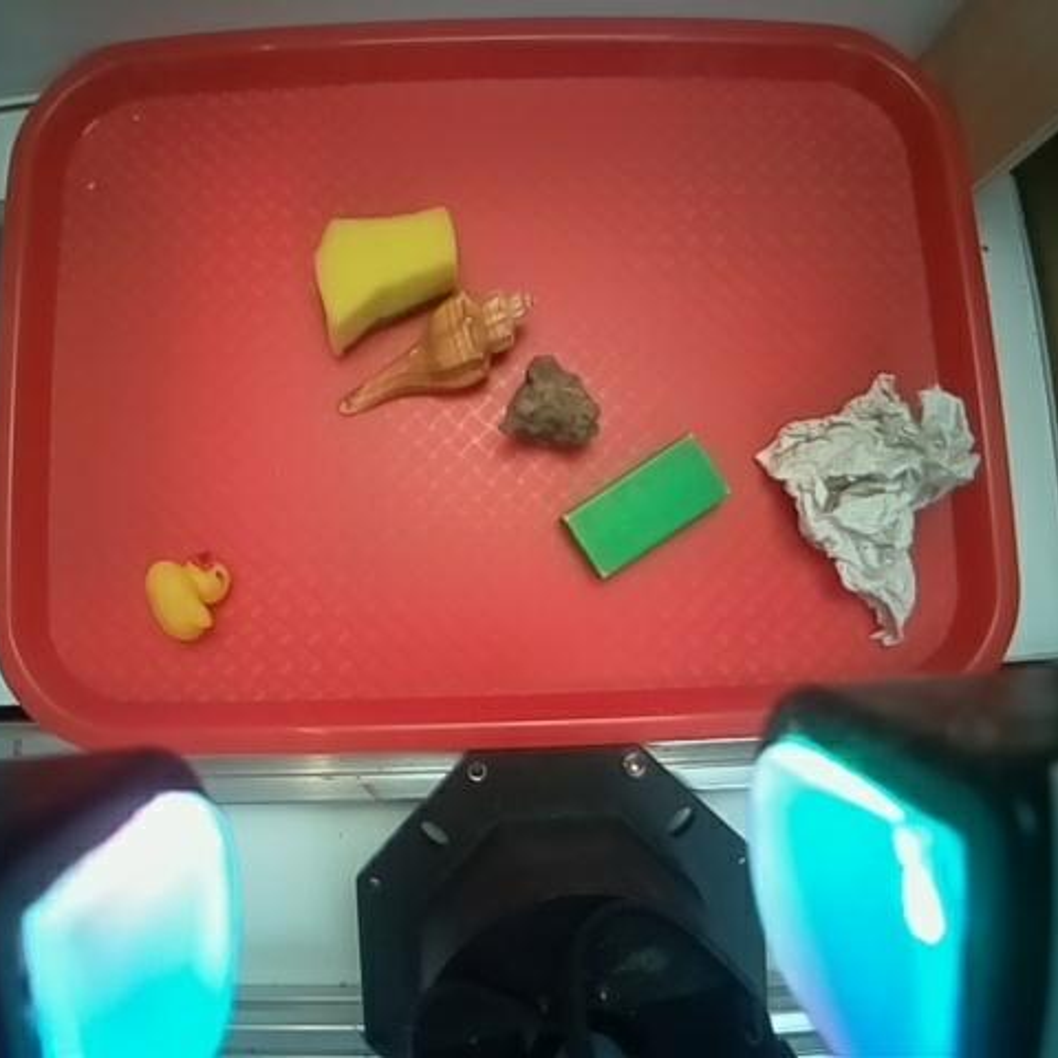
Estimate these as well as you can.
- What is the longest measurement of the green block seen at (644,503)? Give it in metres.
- 0.062 metres
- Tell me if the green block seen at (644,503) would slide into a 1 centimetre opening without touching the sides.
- no
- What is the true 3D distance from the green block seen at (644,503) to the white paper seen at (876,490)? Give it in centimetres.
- 8.7 centimetres
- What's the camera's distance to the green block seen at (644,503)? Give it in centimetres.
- 28.0 centimetres
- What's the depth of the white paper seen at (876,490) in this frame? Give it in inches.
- 10.7 inches
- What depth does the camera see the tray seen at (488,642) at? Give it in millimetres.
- 288 millimetres
